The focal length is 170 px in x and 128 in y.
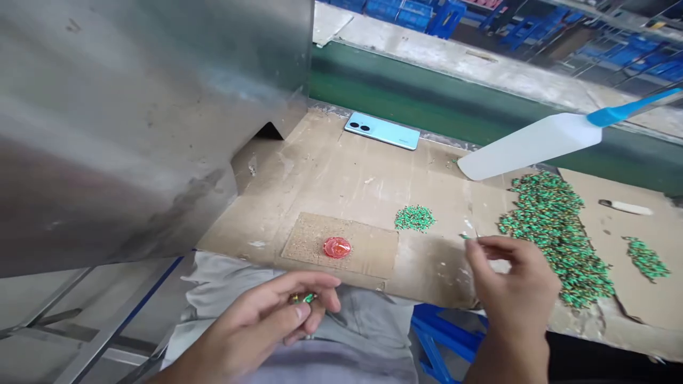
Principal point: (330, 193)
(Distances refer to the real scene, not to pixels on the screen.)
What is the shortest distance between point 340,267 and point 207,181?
21.7cm

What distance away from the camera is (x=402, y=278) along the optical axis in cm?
23.8

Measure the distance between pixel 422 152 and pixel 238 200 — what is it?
0.38 meters

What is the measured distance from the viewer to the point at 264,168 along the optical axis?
288 millimetres

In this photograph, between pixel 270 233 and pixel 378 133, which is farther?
pixel 378 133

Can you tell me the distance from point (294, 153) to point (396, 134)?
22.6 centimetres

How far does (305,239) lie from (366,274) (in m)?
0.11

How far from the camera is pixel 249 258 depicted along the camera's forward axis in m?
0.22

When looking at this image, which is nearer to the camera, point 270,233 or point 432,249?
point 270,233

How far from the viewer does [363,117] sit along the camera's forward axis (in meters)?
0.37

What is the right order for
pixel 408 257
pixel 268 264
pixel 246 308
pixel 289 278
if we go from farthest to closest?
1. pixel 408 257
2. pixel 268 264
3. pixel 289 278
4. pixel 246 308

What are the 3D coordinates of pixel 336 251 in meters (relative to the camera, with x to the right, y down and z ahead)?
(0.007, 0.097, 0.209)

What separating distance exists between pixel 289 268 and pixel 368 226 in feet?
0.45

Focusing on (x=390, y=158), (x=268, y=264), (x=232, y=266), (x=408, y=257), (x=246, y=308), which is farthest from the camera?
(x=390, y=158)

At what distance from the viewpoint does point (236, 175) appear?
0.900 feet

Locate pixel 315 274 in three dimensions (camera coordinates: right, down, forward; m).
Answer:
(-0.015, 0.104, 0.161)

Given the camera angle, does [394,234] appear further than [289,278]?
Yes

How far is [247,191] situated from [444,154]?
16.24 inches

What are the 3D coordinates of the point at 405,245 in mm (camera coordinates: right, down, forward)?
(117, 108, 261)

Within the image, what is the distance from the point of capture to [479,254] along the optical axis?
0.21 meters

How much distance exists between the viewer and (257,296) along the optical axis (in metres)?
0.14

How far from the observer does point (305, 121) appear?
34.6 centimetres

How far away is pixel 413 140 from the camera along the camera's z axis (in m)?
0.36
